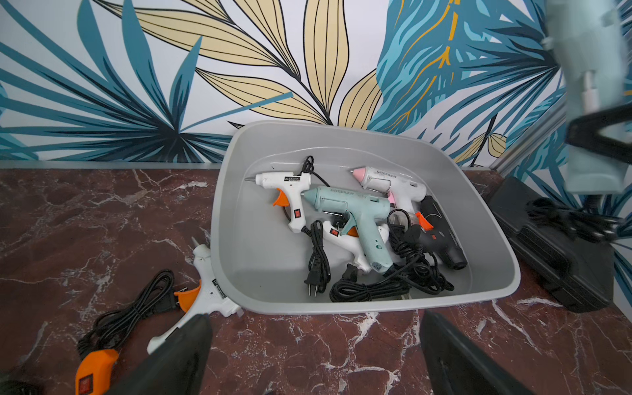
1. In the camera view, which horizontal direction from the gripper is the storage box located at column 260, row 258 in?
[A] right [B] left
[B] left
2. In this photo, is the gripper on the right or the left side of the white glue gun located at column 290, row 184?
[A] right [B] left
[A] right
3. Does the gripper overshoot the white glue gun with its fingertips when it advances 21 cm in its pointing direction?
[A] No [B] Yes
[A] No
